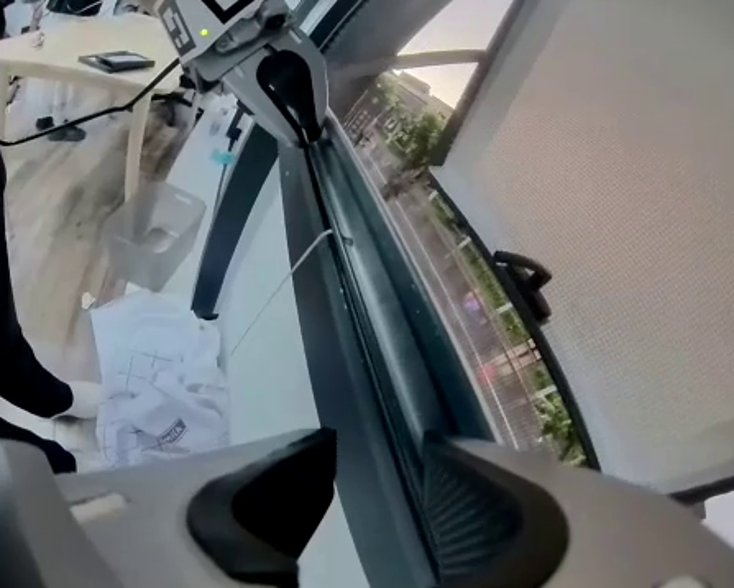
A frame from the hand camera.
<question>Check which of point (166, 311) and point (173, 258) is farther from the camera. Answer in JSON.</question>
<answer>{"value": "point (173, 258)"}</answer>
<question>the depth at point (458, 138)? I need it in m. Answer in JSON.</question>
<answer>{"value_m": 0.521}</answer>
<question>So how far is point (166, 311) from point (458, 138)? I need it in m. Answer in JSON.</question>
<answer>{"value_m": 0.977}</answer>
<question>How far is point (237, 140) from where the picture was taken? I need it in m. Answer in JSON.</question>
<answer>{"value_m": 1.798}</answer>
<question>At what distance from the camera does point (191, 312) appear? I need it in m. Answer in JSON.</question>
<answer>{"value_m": 0.741}</answer>
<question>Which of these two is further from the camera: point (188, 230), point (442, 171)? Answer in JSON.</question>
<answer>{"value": "point (188, 230)"}</answer>
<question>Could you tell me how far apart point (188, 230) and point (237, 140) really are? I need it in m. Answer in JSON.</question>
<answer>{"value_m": 1.468}</answer>
